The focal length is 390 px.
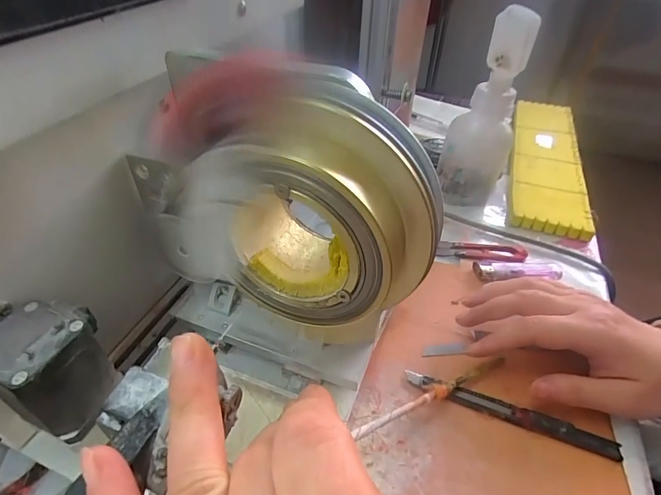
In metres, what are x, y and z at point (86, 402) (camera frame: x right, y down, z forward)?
(-0.129, 0.082, 0.200)

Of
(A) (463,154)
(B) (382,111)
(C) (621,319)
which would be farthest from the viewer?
(A) (463,154)

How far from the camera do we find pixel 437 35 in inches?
87.26

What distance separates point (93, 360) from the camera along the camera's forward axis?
0.649ft

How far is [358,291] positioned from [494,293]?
175 mm

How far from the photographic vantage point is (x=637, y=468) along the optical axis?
0.823 ft

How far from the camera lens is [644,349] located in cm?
26.1

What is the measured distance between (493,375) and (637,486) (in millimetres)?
98

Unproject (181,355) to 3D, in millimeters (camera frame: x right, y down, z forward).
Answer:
(-46, 33, 119)

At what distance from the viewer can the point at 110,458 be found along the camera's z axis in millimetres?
104

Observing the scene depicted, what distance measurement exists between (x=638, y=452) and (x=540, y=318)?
0.331 ft

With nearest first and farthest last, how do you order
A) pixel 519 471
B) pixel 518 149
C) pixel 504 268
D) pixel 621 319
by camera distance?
1. pixel 519 471
2. pixel 621 319
3. pixel 504 268
4. pixel 518 149

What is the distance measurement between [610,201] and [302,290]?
2.014 meters

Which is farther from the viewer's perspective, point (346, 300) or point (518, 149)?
point (518, 149)

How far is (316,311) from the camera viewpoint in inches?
7.81

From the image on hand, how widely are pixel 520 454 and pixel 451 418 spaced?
0.045 meters

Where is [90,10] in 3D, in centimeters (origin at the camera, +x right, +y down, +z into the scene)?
(-9.7, -9.6, 16.0)

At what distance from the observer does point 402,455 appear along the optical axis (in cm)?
25.0

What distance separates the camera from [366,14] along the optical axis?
0.478 meters

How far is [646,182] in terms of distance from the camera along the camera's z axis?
1.771 metres

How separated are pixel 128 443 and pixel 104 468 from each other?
2.2cm

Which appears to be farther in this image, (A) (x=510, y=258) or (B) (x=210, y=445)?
(A) (x=510, y=258)
